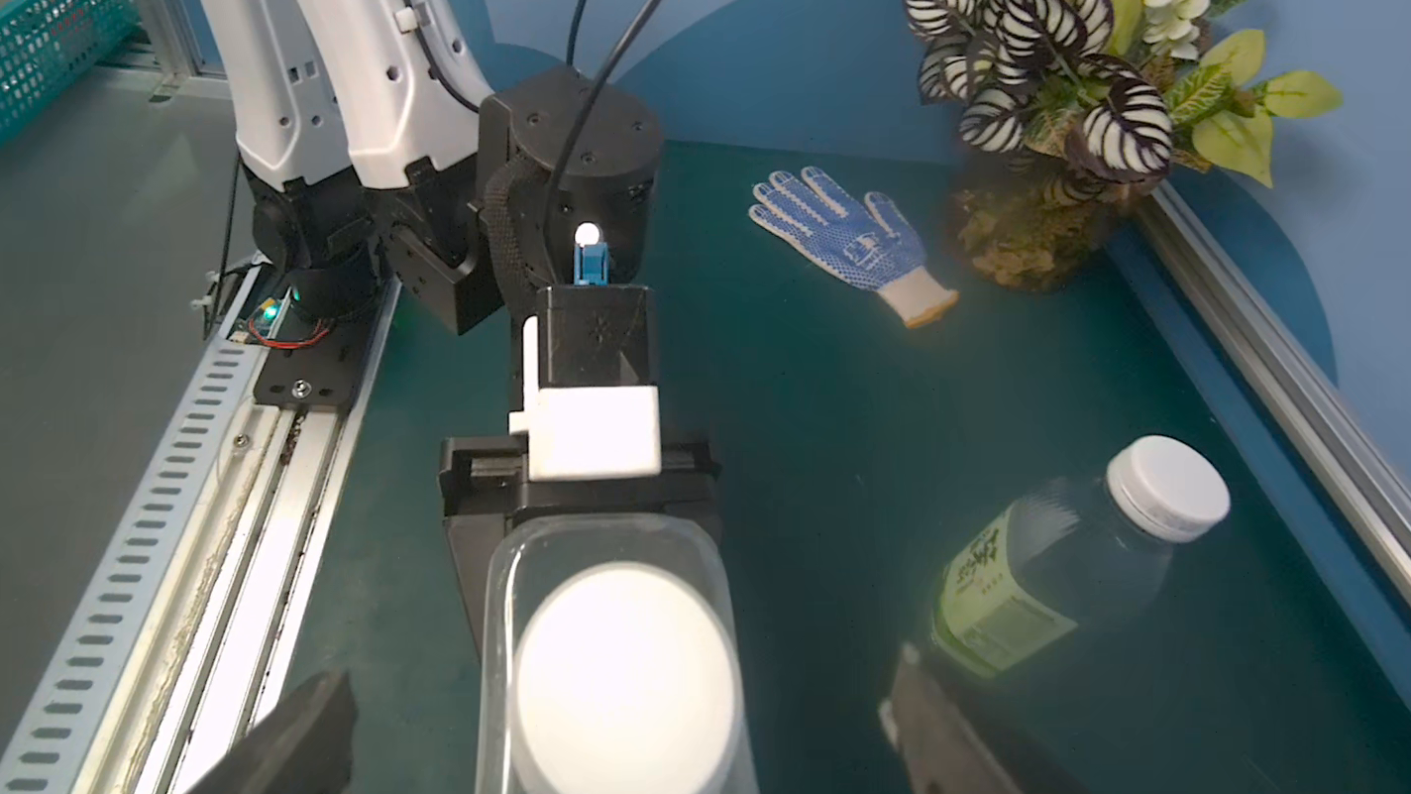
Question: Which is more compact in actual size, the white bottle cap at column 1165, row 484 or the slim bottle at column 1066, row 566?
Answer: the white bottle cap

Question: What horizontal direction, left or right, takes the blue-dotted work glove to the potted plant in this picture?
Answer: right

Question: Taking the potted plant as the reference, is the slim bottle farther or closer from the camera's point of view?
Answer: closer

